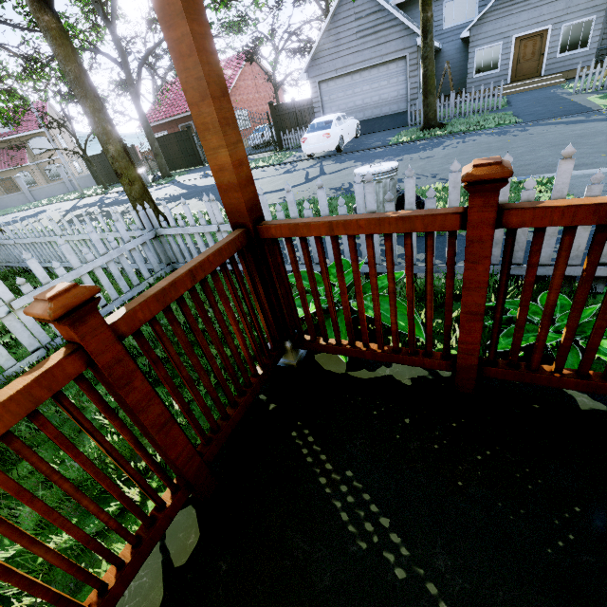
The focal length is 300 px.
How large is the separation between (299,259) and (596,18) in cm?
2307

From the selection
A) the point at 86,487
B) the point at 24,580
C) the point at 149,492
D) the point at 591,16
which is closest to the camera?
the point at 24,580

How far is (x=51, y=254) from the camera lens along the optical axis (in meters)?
6.42

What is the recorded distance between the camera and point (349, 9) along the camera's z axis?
15.4 metres

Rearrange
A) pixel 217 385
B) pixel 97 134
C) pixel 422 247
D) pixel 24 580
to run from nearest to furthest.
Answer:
1. pixel 24 580
2. pixel 217 385
3. pixel 422 247
4. pixel 97 134

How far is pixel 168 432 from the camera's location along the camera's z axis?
1.16 m

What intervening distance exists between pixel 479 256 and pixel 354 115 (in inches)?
798

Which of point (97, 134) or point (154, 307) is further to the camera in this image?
point (97, 134)

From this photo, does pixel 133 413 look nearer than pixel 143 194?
Yes

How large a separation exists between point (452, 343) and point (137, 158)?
37.1 metres

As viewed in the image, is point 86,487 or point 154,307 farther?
point 86,487

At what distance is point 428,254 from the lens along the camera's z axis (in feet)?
4.14

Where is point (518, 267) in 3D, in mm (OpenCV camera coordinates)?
(1971, -326, 2785)

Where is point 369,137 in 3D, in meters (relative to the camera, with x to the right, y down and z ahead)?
(3.37, -8.51, 15.52)

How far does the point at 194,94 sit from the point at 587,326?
2.47 metres

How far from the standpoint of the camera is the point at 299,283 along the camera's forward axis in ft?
5.39

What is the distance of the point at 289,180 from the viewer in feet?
35.5

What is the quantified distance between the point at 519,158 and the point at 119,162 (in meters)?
9.55

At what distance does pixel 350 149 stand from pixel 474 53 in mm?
11723

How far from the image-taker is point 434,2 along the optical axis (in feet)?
64.0

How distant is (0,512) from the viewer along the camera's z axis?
1966 mm

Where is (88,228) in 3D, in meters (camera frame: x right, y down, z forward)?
(-2.68, -0.94, 3.79)

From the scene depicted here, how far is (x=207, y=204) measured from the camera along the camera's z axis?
3896mm
